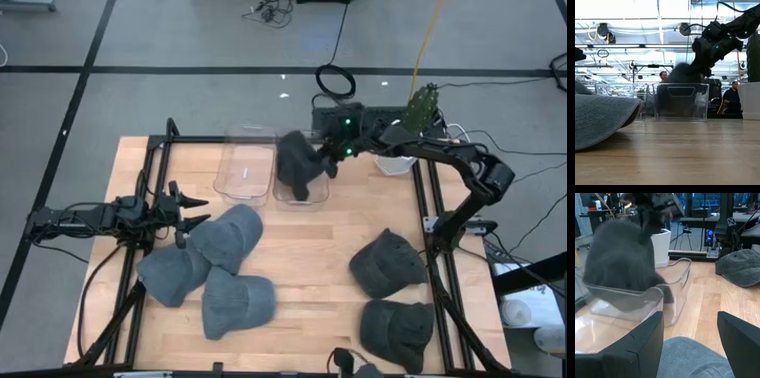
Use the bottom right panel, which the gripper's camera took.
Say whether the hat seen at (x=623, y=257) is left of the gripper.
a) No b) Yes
b
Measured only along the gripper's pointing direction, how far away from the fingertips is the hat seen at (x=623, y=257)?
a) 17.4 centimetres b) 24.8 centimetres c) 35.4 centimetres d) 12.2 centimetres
b
